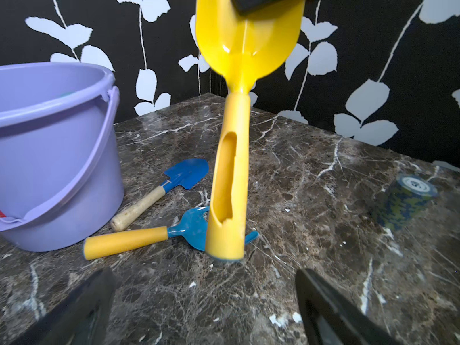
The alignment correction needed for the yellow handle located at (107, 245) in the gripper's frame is 12 cm left and 10 cm down.
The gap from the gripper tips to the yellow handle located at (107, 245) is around 19 cm.
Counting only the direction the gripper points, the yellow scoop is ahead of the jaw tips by 9 cm.
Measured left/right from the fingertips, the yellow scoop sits 3 cm right.
